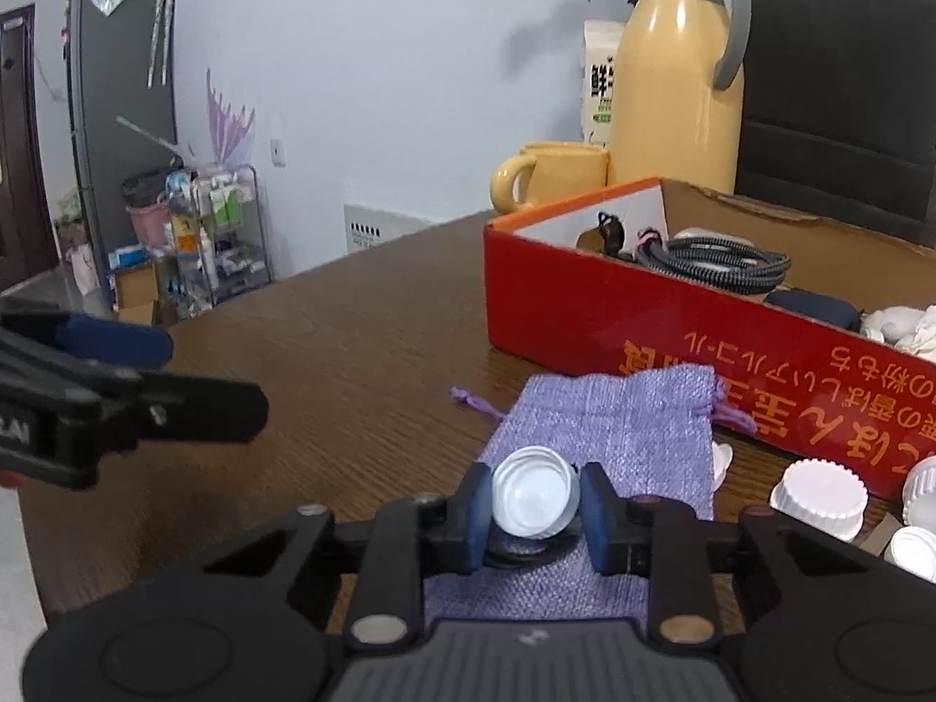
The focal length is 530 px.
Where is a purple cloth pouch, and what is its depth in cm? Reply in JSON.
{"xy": [645, 427], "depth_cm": 21.4}
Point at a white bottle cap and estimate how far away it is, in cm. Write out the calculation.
Position in the image: (535, 490)
Endpoints: (535, 446), (535, 538)
Apparent size = 538 − 446 = 92 px
Real size ≈ 2.7 cm
Depth = focal length × real size / apparent size = 530 × 2.7 / 92 = 15.6 cm
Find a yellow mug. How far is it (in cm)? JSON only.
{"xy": [559, 169], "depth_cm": 51.4}
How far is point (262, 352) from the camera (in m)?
0.30
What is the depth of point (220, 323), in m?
0.33
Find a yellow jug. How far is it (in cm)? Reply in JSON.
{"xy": [680, 80], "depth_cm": 44.0}
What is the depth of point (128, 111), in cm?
171.6
